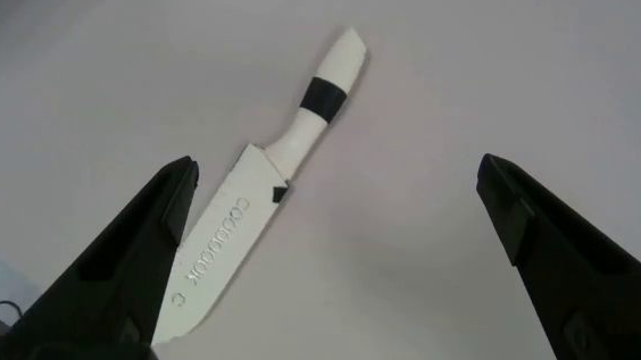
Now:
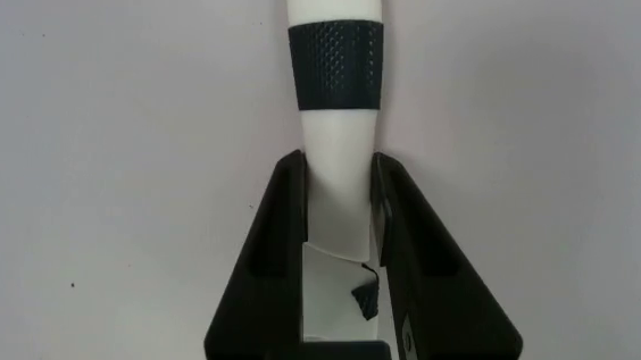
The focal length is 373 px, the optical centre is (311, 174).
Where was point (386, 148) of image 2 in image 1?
[313, 155]
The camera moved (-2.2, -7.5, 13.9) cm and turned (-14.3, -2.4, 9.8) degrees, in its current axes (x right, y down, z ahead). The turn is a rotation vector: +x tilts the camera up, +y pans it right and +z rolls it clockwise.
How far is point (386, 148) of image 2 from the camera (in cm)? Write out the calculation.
In image 1: (313, 155)
Lens distortion: small
With the camera's turn undone = (313, 155) rotated by (14.3, 2.4, -9.8) degrees = (317, 57)
Shift in y = 57 - 148 = -91 px
Pixels from centre = 57 - 174 = -117 px
Depth = (focal length * move down - pixels from centre * move ahead) / shift = (373 * (-7.5) - (-117) * 13.9) / (-91) = (-2797.5 - (-1626.3)) / (-91) = -1171.2 / (-91) = 12.9 cm
